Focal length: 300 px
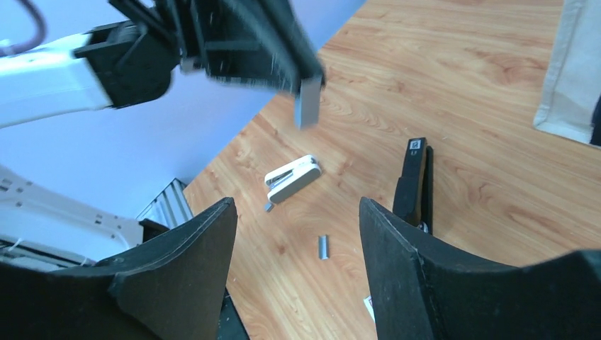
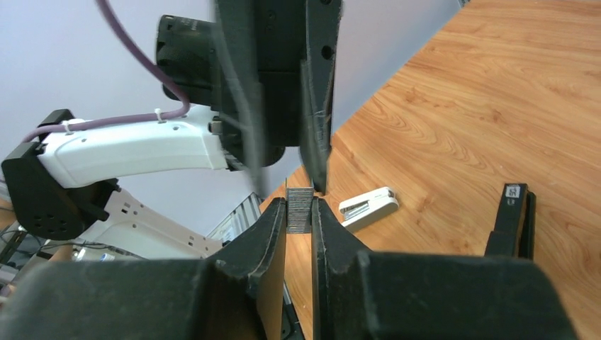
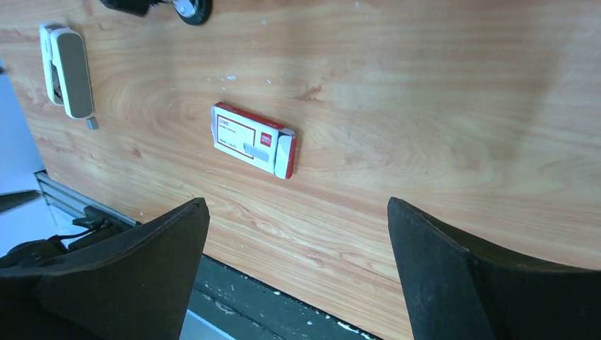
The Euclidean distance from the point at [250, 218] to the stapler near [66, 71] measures 27.5 centimetres.
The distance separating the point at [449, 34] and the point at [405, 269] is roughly 12.0 centimetres.
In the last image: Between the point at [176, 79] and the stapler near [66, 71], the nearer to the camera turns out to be the point at [176, 79].
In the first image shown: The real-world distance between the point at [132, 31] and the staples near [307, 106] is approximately 19.8 centimetres.
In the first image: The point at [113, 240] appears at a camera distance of 41.6 centimetres.
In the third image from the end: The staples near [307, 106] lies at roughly 16.6 centimetres from the camera.
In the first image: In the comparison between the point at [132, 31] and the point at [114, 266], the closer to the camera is the point at [114, 266].
